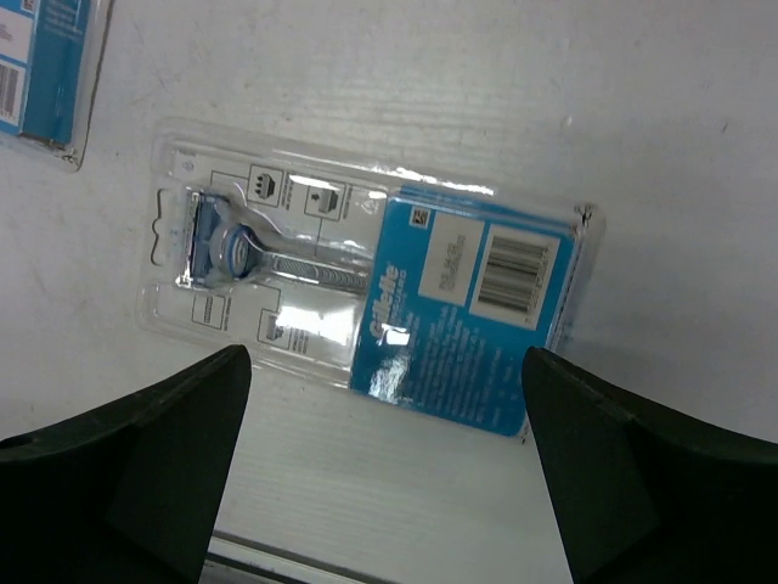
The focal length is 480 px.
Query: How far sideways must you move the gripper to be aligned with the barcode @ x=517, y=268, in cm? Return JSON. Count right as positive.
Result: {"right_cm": 4.9}
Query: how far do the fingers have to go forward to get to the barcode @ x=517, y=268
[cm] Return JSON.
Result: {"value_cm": 3.3}
